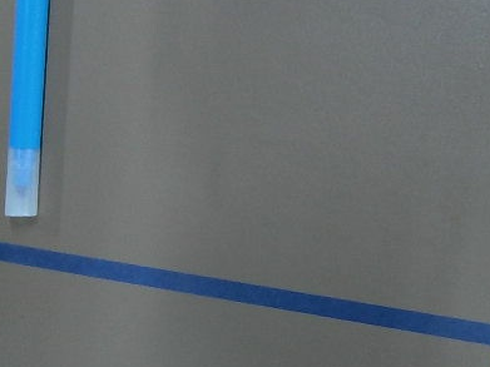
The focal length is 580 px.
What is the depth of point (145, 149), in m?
0.30
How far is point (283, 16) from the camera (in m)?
0.29
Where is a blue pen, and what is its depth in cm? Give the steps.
Location: (28, 87)
Edge pixels: (12, 87), (44, 88)
Size in the image = √((44 − 12)² + (88 − 87)²) = 32 px
Real size ≈ 1.6 cm
Depth = focal length × real size ÷ size in the image = 580 × 1.6 ÷ 32 = 29.0 cm
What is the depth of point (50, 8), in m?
0.31
